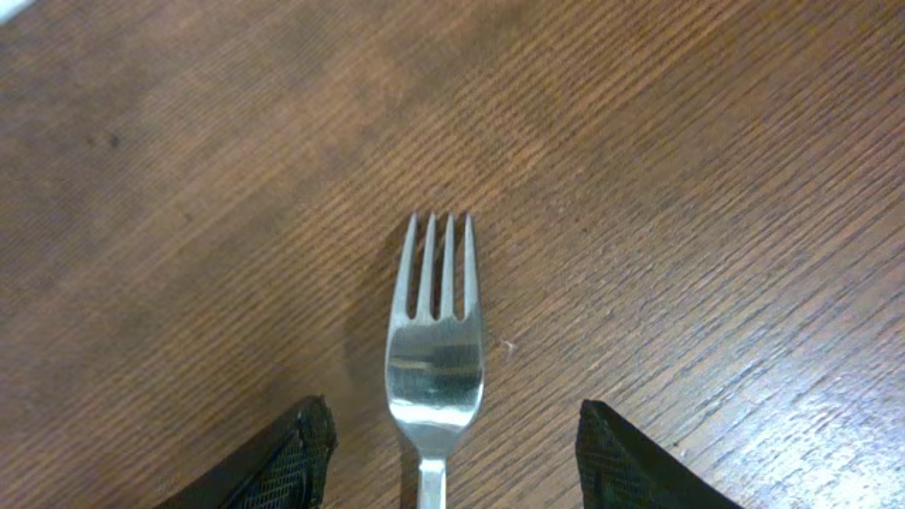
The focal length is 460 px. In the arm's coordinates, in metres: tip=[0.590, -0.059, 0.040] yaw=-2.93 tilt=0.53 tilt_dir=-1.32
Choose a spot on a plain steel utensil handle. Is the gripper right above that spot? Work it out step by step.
Plain steel utensil handle: at (431, 467)
Spot straight below the gripper: (451, 387)
Offset right in the image ~ -0.006 m
Offset up in the image ~ -0.023 m
Image right, in the arm's axes = (cos(yaw), sin(yaw)) = (cos(-2.93), sin(-2.93)) = (-0.978, -0.210)
Image up, in the arm's axes = (-sin(yaw), cos(yaw)) = (0.210, -0.978)
Move = offset right * image right + offset up * image up = -0.006 * (-0.978, -0.210) + (-0.023) * (0.210, -0.978) = (0.001, 0.024) m
Goal = tip + move = (0.590, -0.059) + (0.001, 0.024) = (0.591, -0.035) m
Length of the move = sqrt(0.001**2 + 0.024**2) = 0.024 m
Lined up (within 0.02 m)? 0.024 >= 0.02, so no
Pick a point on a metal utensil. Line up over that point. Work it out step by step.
Metal utensil: at (434, 345)
Spot straight below the gripper: (451, 387)
Offset right in the image ~ -0.006 m
Offset up in the image ~ 0.011 m
Image right, in the arm's axes = (cos(yaw), sin(yaw)) = (cos(-2.93), sin(-2.93)) = (-0.978, -0.210)
Image up, in the arm's axes = (-sin(yaw), cos(yaw)) = (0.210, -0.978)
Move = offset right * image right + offset up * image up = -0.006 * (-0.978, -0.210) + 0.011 * (0.210, -0.978) = (0.008, -0.009) m
Goal = tip + move = (0.590, -0.059) + (0.008, -0.009) = (0.598, -0.068) m
Length of the move = sqrt(0.008**2 + (-0.009)**2) = 0.012 m
Lined up already (within 0.02 m)? 0.012 < 0.02, so yes
